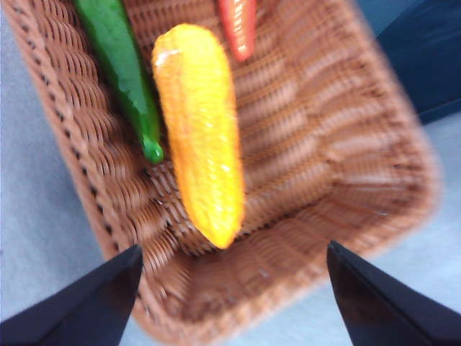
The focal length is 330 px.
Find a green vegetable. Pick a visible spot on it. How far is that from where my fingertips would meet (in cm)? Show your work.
Where the fingertips would meet: at (238, 252), depth ≈ 12.3 cm
Green vegetable: at (103, 17), depth ≈ 21.4 cm
Forward = object depth − fingertip depth = 21.4 − 12.3 = 9.1 cm
Right of the fingertips ≈ -8.7 cm
Down from the fingertips ≈ -13.1 cm
Distance = √(forward² + right² + down²) = √(9.1² + (-8.7)² + (-13.1)²) = 18.2 cm
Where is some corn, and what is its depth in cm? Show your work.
Location: (192, 77)
Opposite edges: (181, 25), (229, 245)
Apparent size = √((229 − 181)² + (245 − 25)²) = 225 px
True size ≈ 13.9 cm
Distance from the camera = focal length × true size ÷ apparent size = 330 × 13.9 ÷ 225 = 20.4 cm
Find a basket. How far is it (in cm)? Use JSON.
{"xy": [338, 162], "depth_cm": 24.5}
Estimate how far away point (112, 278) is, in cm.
9.7
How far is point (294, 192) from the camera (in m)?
0.24
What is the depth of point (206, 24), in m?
0.25
